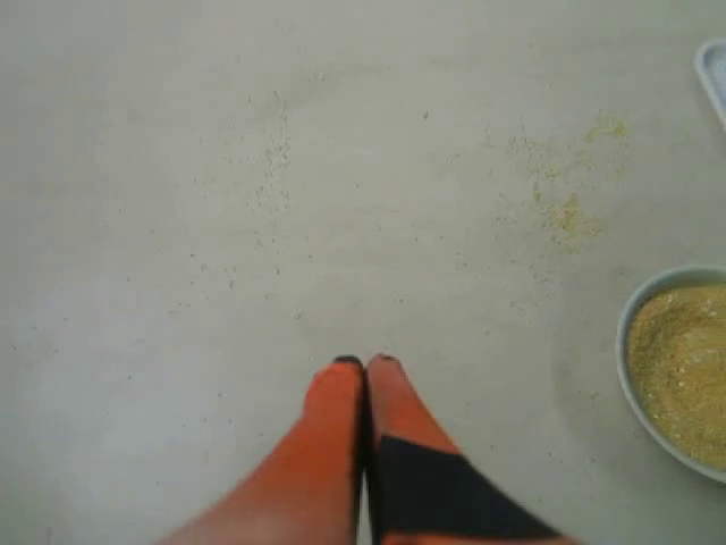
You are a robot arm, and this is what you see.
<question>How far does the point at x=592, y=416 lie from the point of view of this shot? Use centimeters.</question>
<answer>36.8</answer>
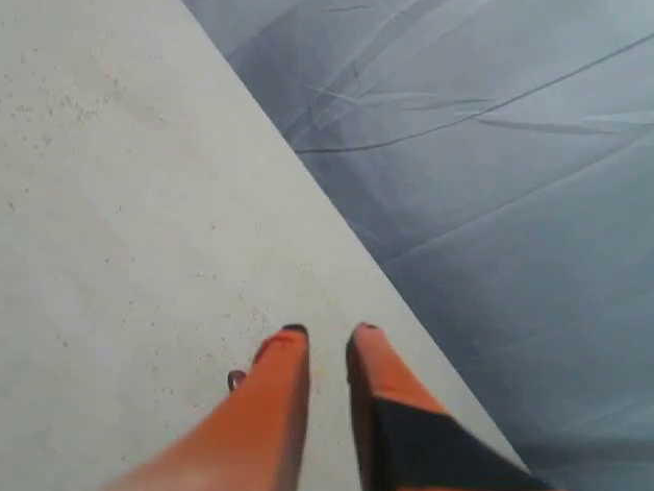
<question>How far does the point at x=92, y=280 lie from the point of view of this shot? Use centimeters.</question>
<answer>29.0</answer>
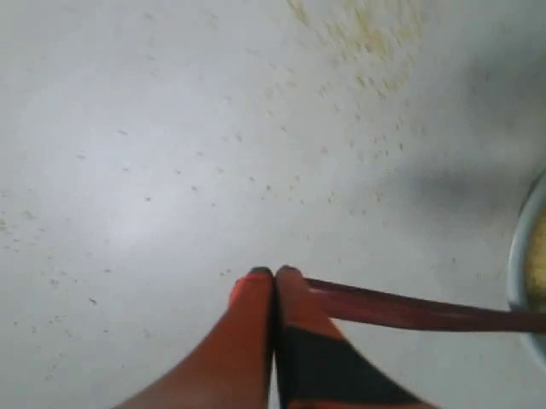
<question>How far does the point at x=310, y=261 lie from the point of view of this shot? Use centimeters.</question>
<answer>22.8</answer>
